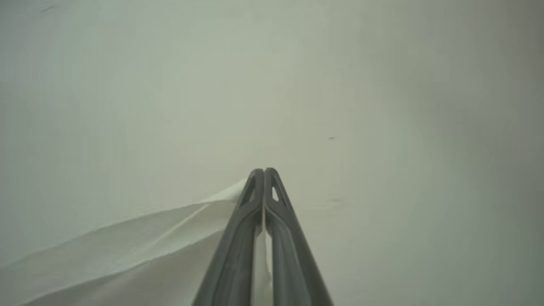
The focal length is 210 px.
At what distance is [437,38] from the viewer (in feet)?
1.203

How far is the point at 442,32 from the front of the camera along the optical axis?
36.7cm
